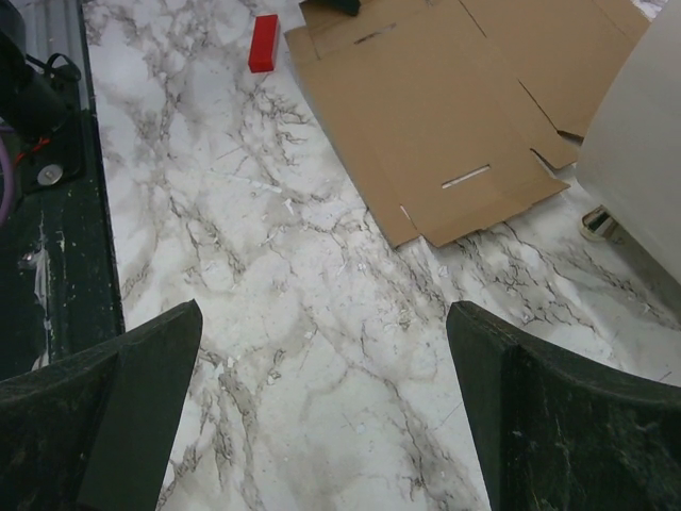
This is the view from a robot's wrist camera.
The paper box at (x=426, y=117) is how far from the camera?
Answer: 16.8 inches
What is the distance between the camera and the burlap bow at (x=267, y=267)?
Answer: I can't spot any burlap bow.
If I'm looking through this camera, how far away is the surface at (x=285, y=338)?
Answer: 13.6 inches
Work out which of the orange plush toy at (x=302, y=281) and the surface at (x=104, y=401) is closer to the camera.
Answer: I can't spot any orange plush toy.
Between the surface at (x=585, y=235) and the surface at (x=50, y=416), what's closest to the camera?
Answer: The surface at (x=50, y=416)
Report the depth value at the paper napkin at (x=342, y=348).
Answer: There isn't a paper napkin in this view.
